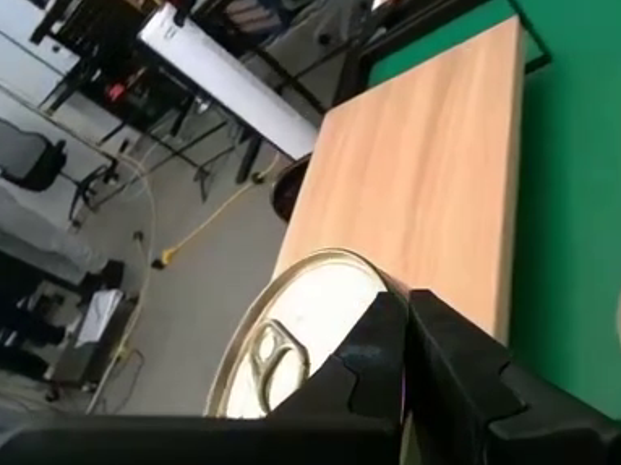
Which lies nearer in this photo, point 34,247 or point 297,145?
point 297,145

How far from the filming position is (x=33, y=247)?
3158 mm

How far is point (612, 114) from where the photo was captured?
0.995 feet

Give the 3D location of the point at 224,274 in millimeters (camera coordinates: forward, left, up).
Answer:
(2506, 393, -195)

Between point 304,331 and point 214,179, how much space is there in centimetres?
319.6

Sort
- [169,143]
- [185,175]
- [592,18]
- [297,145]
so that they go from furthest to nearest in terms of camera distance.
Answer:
[169,143], [185,175], [297,145], [592,18]

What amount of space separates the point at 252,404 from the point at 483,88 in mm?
272

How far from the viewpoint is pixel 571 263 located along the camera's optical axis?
275 mm

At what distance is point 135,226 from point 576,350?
3905 mm

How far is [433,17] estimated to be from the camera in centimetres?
50.6

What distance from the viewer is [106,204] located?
4750mm

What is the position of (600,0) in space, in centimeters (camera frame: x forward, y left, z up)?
(35.9, -21.2, 17.0)

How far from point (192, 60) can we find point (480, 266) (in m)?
1.784

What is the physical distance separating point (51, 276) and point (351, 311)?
3.452 meters

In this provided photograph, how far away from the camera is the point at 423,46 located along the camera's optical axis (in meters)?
0.511

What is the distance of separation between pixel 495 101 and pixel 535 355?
15.6 cm

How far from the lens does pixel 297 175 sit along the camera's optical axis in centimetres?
50.4

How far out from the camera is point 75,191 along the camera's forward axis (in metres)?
5.205

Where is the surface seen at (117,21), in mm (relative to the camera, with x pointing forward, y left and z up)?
(2096, 747, 823)

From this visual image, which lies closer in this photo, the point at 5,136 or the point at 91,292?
the point at 91,292

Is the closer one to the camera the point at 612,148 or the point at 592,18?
the point at 612,148

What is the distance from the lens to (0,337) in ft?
10.118

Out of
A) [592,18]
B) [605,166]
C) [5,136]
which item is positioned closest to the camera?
[605,166]
